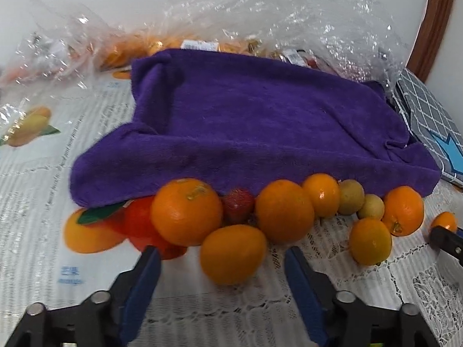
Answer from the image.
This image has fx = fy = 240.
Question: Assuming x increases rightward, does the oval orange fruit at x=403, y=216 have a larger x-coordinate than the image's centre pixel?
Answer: yes

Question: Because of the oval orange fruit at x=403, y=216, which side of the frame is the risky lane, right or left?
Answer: right

